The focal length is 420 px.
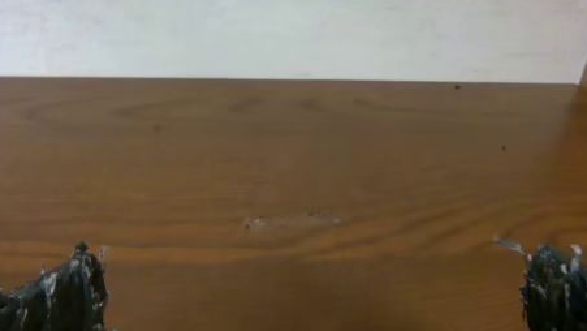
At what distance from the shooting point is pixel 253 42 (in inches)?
22.62

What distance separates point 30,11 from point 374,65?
461mm

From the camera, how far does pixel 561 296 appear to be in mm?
78

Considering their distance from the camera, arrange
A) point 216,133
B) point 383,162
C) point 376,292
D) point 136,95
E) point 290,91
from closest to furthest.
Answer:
1. point 376,292
2. point 383,162
3. point 216,133
4. point 136,95
5. point 290,91

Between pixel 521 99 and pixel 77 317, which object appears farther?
pixel 521 99

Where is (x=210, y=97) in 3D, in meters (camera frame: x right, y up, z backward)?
(-0.108, 0.090, -0.551)

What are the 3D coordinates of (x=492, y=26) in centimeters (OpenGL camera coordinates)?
(29.2, 20.2, -59.3)

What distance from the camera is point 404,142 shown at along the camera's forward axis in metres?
0.483

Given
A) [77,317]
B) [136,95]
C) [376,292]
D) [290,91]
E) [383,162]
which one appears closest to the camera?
[77,317]

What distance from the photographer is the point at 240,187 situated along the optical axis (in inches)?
15.80

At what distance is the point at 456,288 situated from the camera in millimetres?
314

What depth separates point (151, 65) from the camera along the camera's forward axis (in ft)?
1.905

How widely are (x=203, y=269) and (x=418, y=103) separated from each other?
382mm

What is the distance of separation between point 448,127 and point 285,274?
0.314 metres

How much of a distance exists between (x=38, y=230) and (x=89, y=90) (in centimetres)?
26.1

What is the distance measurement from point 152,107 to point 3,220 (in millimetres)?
217

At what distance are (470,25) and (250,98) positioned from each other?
33.4 centimetres

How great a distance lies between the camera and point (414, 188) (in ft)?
1.355

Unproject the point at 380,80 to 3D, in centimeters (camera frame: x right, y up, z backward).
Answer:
(13.2, 12.8, -62.4)

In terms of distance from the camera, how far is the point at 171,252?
0.332 m

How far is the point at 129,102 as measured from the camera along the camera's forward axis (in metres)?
0.529

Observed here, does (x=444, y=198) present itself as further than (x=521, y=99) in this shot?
No

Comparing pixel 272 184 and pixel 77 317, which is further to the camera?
pixel 272 184
